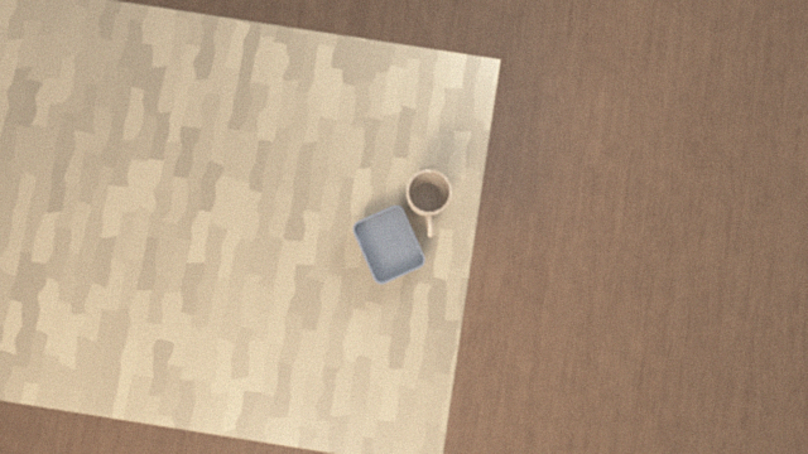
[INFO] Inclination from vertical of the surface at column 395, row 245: 90 degrees
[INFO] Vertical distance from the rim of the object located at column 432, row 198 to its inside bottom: 7.7 centimeters
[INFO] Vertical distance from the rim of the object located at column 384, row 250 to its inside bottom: 2.9 centimeters
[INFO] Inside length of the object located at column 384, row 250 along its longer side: 11.2 centimeters
